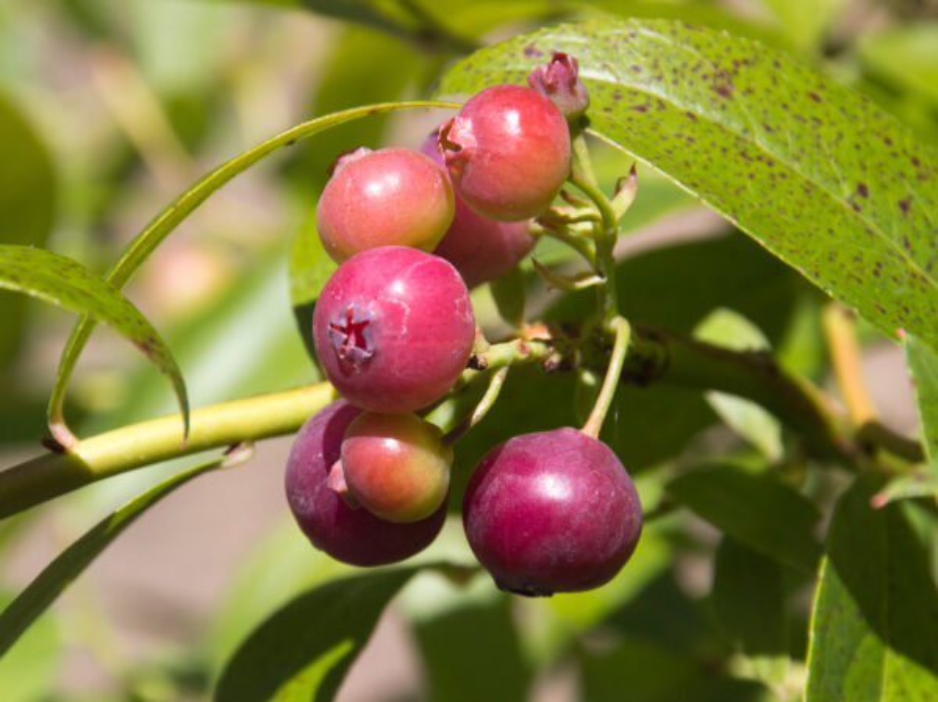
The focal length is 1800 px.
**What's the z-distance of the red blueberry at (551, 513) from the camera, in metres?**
0.131

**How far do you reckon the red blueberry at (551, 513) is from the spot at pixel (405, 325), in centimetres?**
1.7

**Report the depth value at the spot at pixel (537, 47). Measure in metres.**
0.154

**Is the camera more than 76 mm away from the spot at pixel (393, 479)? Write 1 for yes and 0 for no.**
1

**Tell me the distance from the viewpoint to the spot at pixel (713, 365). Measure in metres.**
0.161

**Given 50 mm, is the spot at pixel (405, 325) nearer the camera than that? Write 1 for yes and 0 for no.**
0

